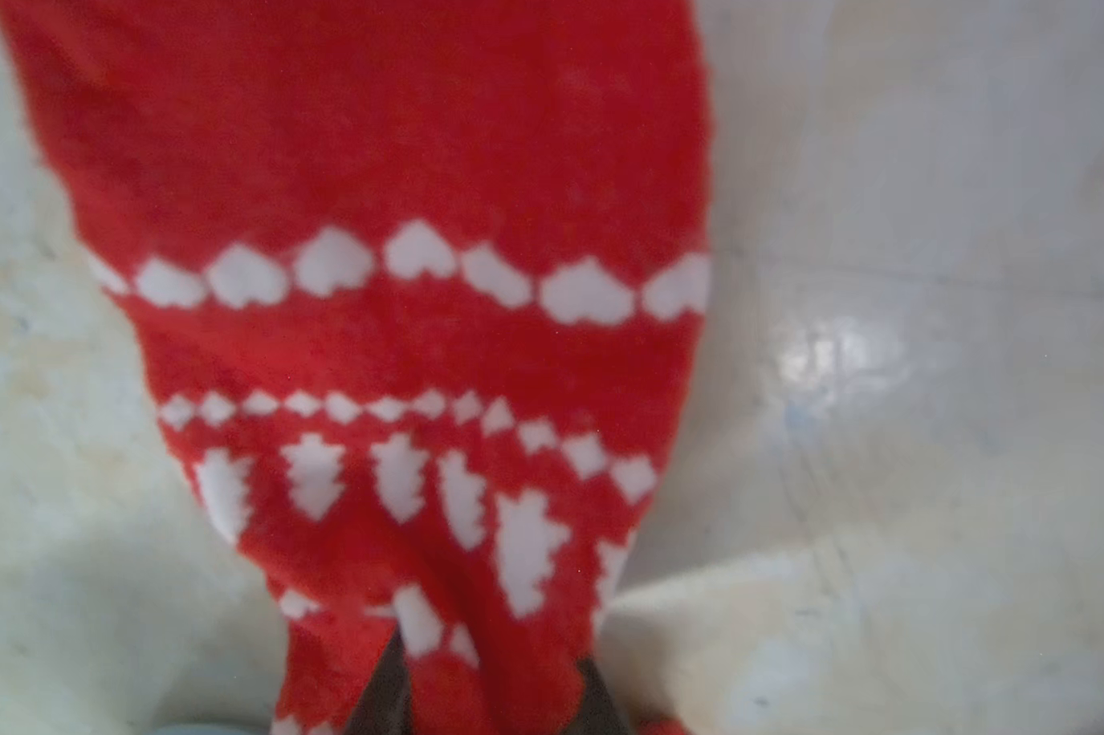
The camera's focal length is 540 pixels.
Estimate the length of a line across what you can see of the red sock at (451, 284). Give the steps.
Actual span ≈ 8.2 cm
Edge pixels: (103, 284), (708, 284)
Span in pixels = 708 - 103 = 605 px
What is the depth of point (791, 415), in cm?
7.1
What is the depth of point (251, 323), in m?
0.074
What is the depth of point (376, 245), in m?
0.070
